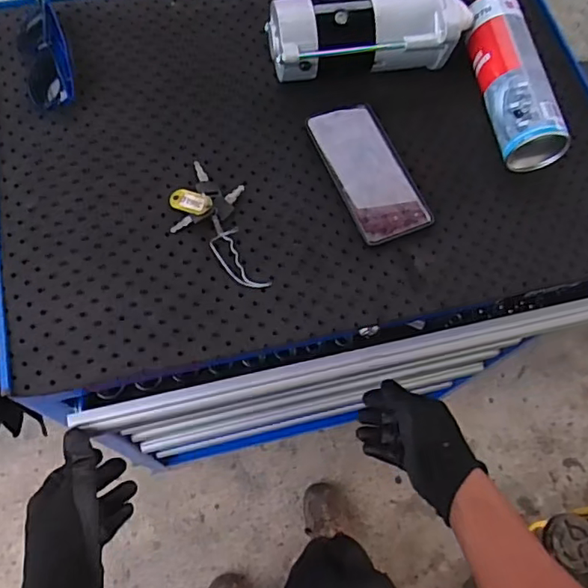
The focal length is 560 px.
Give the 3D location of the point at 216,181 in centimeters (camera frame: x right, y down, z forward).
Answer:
(-8.1, -11.8, 59.2)

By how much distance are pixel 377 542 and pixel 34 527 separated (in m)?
1.053

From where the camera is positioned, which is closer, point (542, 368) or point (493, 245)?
point (493, 245)

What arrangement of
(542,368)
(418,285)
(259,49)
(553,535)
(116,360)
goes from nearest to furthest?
(116,360) → (418,285) → (259,49) → (553,535) → (542,368)

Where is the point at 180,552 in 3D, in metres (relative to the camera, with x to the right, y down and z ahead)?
(-0.267, 0.609, 1.327)

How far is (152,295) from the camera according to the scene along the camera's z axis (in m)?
0.538

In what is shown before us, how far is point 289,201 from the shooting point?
59.4cm

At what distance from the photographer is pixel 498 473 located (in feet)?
4.859

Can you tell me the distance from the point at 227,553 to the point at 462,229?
106.0cm

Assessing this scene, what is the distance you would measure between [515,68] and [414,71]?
4.52 inches

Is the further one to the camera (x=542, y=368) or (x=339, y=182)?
(x=542, y=368)

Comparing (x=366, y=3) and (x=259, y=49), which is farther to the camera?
(x=259, y=49)

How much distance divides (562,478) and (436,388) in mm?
601

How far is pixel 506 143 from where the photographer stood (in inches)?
23.29

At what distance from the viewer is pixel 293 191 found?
1.960 ft

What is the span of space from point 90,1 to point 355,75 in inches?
12.83

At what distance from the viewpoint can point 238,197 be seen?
0.586 metres

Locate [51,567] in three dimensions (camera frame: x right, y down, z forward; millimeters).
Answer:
(-189, 214, 441)

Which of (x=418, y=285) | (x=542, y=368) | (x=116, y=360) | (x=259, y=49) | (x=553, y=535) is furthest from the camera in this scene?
(x=542, y=368)

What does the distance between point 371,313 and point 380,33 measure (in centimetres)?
29.9

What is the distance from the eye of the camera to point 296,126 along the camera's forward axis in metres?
0.642

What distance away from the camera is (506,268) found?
1.899 ft

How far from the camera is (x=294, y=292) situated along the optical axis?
0.557 metres
